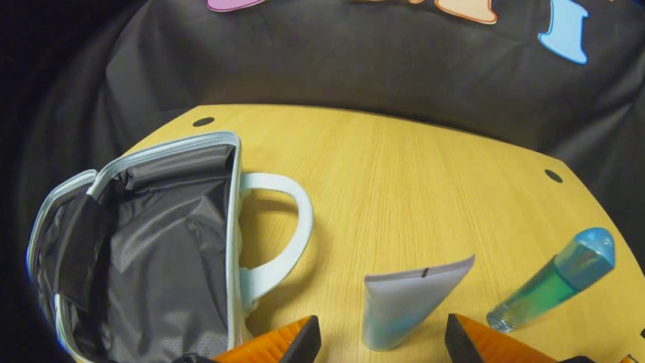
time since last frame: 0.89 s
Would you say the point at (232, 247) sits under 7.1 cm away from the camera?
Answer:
No
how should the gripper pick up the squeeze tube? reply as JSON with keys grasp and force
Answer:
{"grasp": "close on the tube's body from both sides", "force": "gentle, so it doesn't squeeze out the contents"}
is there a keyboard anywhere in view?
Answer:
No, there's no keyboard in view.
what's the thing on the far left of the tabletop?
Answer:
open bag with a handle
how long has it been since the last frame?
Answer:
0.89 s
